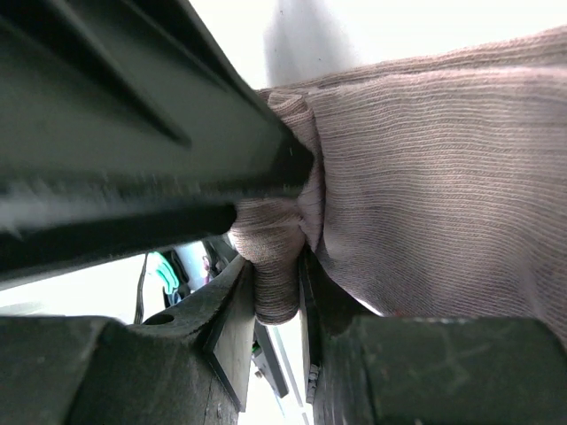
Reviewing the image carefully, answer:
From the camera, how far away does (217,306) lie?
0.083 m

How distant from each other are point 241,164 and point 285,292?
7.4cm

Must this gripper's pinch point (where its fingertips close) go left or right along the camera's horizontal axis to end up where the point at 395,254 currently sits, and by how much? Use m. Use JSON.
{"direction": "right", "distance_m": 0.036}

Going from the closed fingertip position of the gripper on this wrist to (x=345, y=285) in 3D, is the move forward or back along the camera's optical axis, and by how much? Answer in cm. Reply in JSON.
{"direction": "back", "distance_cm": 2.1}

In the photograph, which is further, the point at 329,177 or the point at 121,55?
the point at 329,177

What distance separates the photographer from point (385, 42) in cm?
7.8

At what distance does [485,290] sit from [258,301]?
0.258 feet

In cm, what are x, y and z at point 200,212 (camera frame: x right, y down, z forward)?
(-2.9, 0.0, 11.1)

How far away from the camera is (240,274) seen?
10.9 centimetres

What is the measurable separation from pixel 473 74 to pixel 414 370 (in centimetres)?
5.6

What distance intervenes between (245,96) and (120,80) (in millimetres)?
29

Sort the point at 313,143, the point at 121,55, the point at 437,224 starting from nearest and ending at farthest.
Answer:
the point at 121,55, the point at 437,224, the point at 313,143

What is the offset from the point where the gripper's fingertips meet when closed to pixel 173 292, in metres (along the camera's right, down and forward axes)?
(-0.231, 0.146, 0.547)

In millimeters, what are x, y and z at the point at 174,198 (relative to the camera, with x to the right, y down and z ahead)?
(-20, -2, 60)

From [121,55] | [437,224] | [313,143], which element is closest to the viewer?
[121,55]

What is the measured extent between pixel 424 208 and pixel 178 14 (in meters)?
0.069

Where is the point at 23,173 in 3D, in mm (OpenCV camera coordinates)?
(-33, -5, 42)

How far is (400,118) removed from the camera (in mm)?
80

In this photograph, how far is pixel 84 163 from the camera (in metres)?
0.049

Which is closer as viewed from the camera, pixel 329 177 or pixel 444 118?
pixel 444 118

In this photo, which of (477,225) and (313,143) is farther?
(313,143)

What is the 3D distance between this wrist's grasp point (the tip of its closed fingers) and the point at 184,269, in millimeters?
577

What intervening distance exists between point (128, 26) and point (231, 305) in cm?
6.4

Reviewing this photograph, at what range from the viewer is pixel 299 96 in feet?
0.342

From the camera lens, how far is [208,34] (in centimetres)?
7.2

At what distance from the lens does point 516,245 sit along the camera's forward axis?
7.2 cm

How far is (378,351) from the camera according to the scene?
3.2cm
